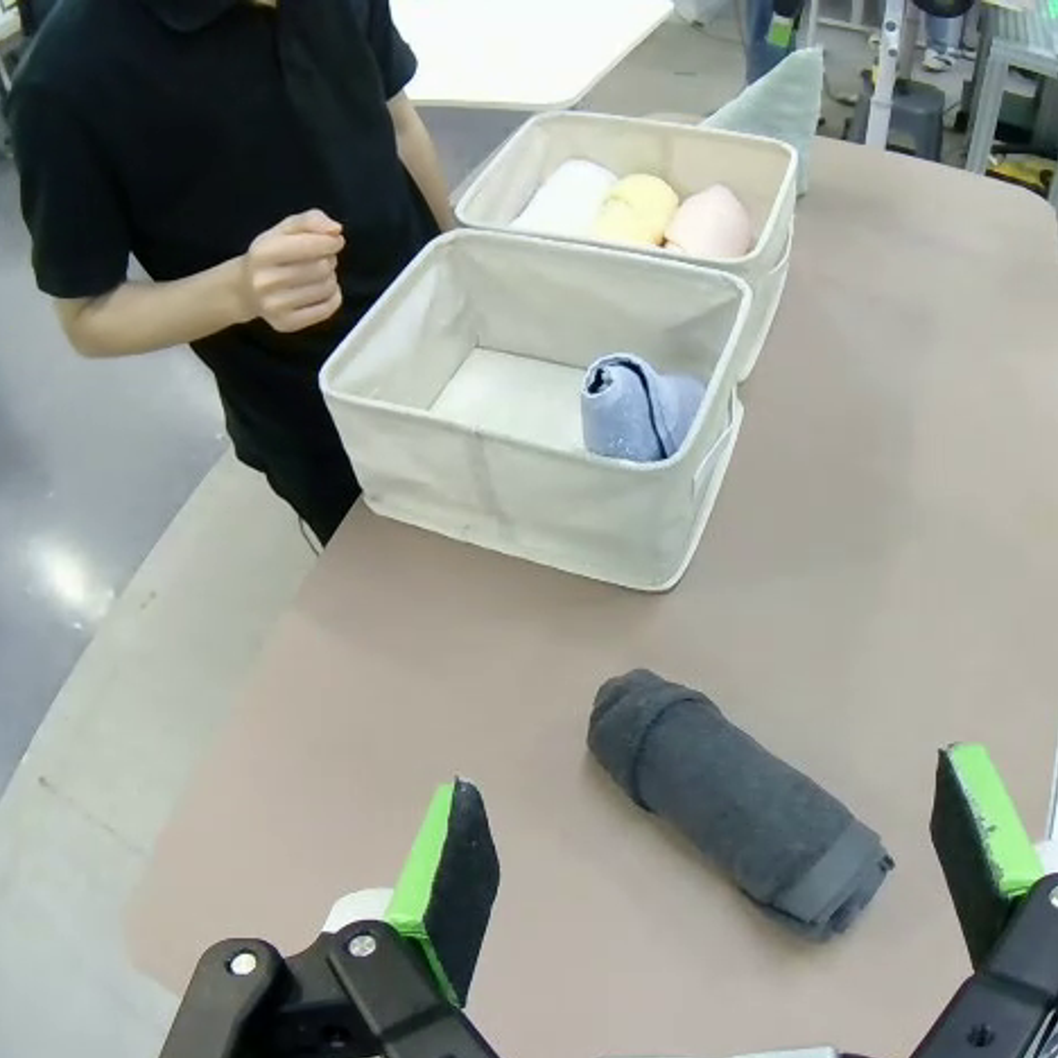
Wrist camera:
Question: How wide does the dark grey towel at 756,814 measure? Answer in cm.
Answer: 7.0

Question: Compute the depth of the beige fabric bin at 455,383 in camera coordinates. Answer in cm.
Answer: 74.2

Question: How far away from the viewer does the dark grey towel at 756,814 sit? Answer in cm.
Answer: 44.8

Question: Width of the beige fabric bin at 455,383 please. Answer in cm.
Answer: 31.5

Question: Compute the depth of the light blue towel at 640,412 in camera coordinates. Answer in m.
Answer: 0.566

